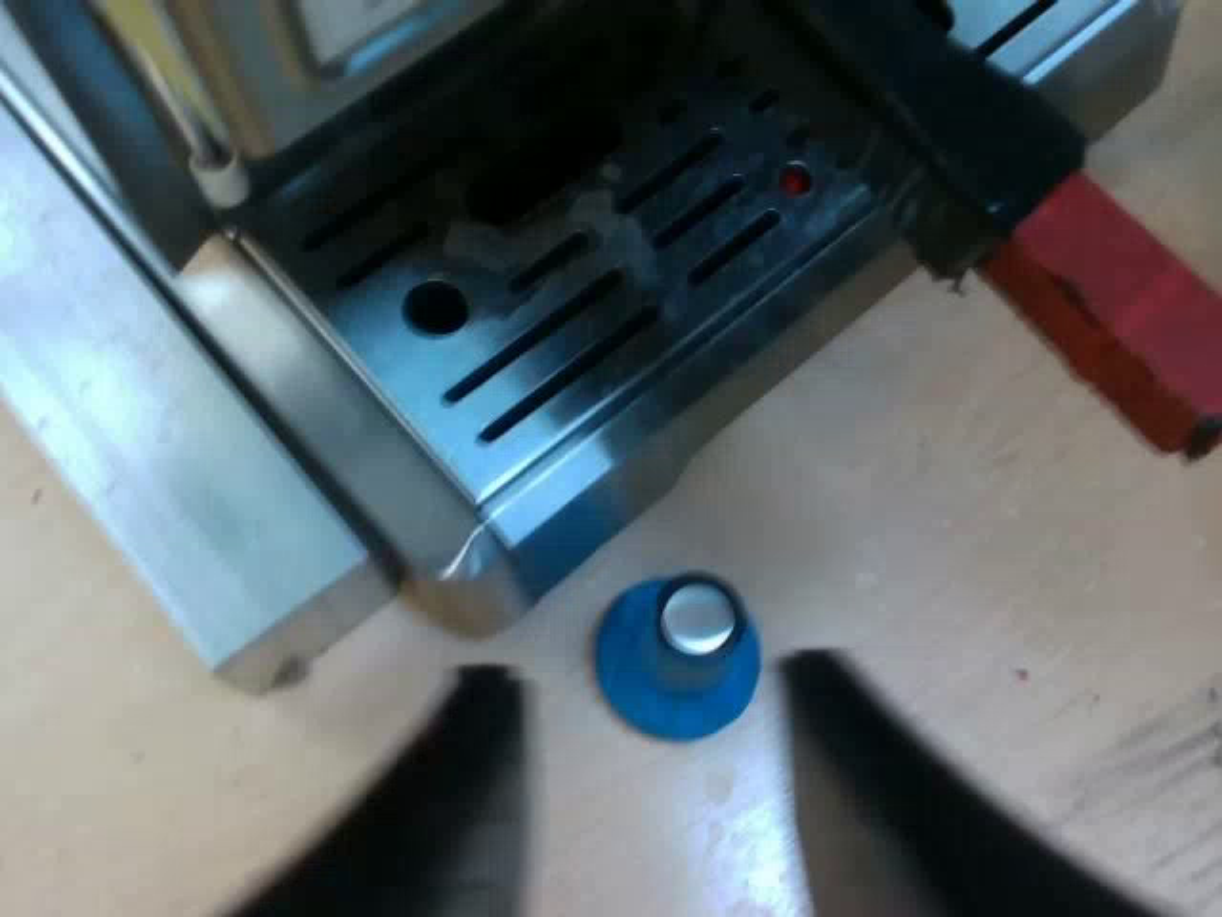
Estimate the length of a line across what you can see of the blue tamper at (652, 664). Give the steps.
Actual size ≈ 5.1 cm
Edges: (594, 677), (758, 642)
Size in the image = √((758 - 594)² + (677 - 642)²) = 168 px
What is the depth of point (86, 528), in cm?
36.4
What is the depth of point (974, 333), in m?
0.399
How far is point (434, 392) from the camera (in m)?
0.323
